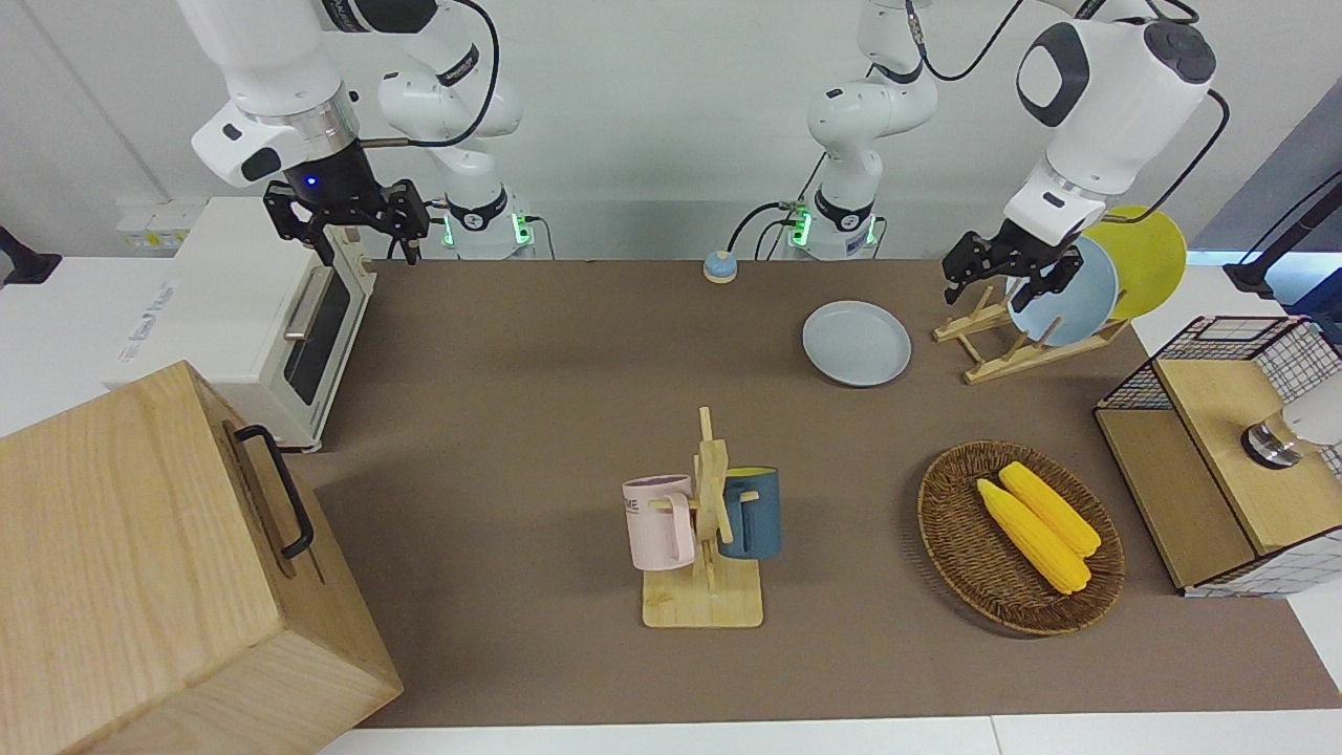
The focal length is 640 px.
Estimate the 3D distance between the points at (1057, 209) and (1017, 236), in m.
0.076
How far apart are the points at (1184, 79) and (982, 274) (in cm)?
26.9
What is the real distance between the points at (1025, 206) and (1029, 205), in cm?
0.3
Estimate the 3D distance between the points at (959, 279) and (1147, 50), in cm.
29.5
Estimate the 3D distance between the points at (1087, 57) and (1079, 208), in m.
0.142
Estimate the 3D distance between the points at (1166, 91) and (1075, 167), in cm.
9.4
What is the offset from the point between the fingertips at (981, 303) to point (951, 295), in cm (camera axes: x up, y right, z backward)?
0.8, -4.9, 2.0
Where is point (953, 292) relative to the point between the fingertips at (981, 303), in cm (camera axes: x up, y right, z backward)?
1.2, -4.9, 2.5
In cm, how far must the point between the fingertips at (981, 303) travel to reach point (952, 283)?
6.0
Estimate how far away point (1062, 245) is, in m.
0.717
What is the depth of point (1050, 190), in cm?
66.5
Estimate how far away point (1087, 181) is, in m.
0.644
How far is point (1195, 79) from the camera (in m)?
0.561
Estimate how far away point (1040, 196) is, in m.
0.663
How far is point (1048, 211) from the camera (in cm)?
65.5
